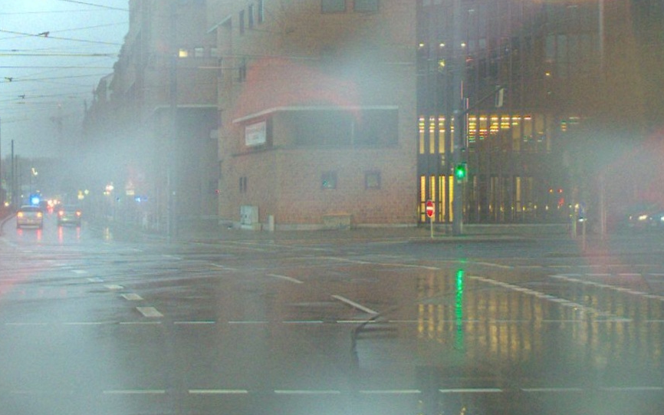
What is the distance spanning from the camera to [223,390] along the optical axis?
32.6ft

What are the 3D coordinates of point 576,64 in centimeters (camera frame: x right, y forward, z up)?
(872, 4445, 489)

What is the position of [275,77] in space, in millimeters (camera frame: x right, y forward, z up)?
(-3163, 69043, 6921)

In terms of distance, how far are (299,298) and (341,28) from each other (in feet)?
47.2

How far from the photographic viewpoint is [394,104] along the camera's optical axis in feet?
225

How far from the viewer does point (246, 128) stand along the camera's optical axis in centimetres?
7830

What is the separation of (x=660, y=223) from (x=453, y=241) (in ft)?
35.2

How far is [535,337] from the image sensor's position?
4466 centimetres

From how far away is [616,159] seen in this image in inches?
1744

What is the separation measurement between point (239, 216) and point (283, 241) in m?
10.7

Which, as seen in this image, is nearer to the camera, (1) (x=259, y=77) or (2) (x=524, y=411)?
(2) (x=524, y=411)

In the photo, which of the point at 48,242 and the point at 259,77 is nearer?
the point at 48,242

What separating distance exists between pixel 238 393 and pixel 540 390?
2.48 m

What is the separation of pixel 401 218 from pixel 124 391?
5909 cm

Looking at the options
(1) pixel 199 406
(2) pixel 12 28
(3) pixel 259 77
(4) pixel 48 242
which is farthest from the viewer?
(3) pixel 259 77

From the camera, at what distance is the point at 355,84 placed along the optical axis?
6867 cm

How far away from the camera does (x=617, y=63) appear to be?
44139 mm

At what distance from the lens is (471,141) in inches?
2381

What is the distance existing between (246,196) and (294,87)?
1032 cm

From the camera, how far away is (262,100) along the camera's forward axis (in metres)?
72.3

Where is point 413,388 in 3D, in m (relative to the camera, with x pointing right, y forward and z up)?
(0.66, 10.12, -1.41)

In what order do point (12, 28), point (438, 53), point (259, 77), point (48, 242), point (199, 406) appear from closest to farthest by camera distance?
point (199, 406) < point (12, 28) < point (48, 242) < point (438, 53) < point (259, 77)

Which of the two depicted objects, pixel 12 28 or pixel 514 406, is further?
pixel 12 28
